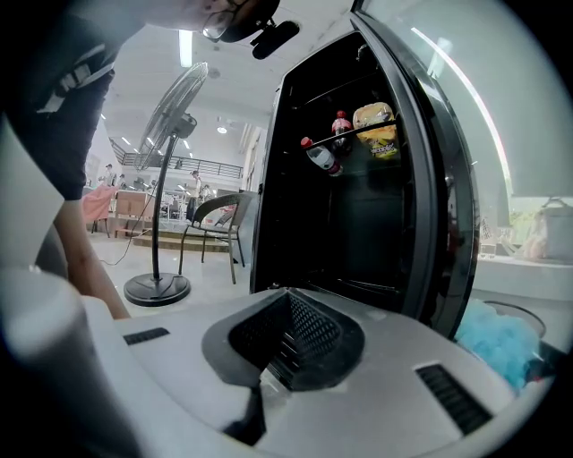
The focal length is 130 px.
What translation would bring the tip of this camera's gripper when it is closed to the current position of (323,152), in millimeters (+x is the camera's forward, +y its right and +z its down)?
(322, 128, -305)

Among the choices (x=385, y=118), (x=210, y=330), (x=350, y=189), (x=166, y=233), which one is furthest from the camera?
(x=166, y=233)

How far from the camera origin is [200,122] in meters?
3.221

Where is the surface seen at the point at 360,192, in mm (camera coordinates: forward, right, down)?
(477, 276, -124)

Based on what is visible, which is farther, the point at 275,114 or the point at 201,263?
the point at 201,263

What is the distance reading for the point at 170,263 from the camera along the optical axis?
1.069 m

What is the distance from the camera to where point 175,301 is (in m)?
0.526

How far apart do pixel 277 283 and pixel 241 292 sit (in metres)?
0.553

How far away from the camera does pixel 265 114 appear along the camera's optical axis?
2.721 meters

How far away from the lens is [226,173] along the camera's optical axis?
18.851 ft

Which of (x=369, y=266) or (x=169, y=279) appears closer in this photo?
(x=369, y=266)

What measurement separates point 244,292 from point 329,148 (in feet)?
3.031

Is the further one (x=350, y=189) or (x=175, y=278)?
(x=175, y=278)

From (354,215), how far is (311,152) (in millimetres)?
283

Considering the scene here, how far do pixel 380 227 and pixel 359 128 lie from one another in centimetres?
32.5

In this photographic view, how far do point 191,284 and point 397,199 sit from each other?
120.0cm

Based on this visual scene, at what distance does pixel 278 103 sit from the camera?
0.371 metres

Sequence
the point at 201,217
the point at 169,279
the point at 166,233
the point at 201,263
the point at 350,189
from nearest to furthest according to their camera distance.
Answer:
the point at 350,189
the point at 169,279
the point at 201,217
the point at 201,263
the point at 166,233

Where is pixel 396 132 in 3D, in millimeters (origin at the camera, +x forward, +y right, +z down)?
(230, 253, -218)

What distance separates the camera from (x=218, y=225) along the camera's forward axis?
132.4 cm

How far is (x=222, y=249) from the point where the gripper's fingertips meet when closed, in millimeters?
2094

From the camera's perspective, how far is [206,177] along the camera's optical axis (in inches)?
209.48

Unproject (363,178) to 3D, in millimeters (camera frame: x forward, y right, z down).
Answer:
(465, 289, -179)

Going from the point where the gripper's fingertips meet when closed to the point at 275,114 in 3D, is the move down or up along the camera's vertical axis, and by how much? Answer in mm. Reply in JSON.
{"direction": "up", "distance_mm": 416}

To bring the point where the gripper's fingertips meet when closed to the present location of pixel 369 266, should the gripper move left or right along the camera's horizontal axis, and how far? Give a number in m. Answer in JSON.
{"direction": "right", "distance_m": 0.295}

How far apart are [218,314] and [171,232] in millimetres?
2545

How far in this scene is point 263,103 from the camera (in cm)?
239.6
